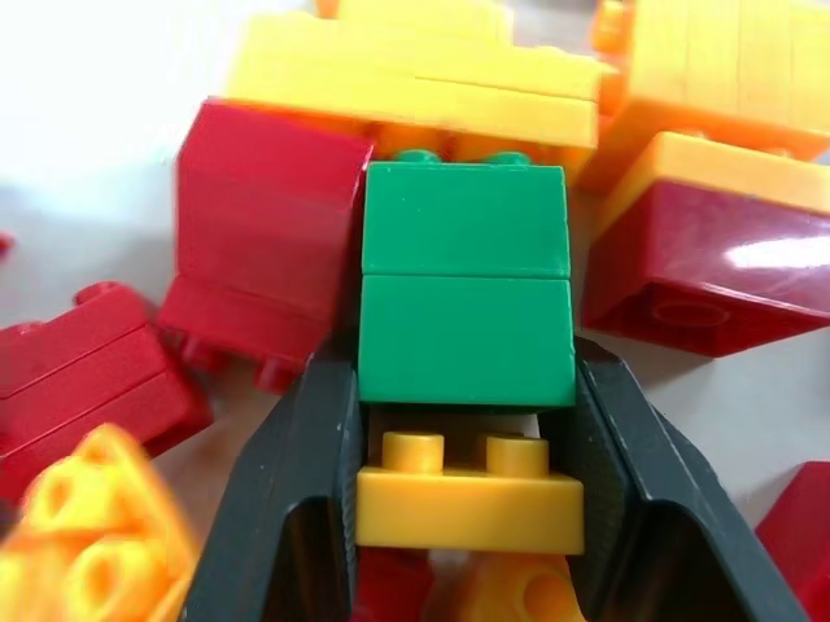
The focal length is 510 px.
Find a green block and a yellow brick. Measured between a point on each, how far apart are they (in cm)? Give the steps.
Green block: at (445, 340), depth: about 7.5 cm
Yellow brick: at (509, 506), depth: about 6.8 cm
Gap in the image plane: about 2.3 cm
Depth gap = 7.5 - 6.8 = 0.7 cm
Total distance = sqrt(gap in the image plane^2 + depth gap^2) = sqrt(2.3^2 + 0.7^2) = 2.4 cm
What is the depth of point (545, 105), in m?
0.091
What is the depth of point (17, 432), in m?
0.088
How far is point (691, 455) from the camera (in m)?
0.062
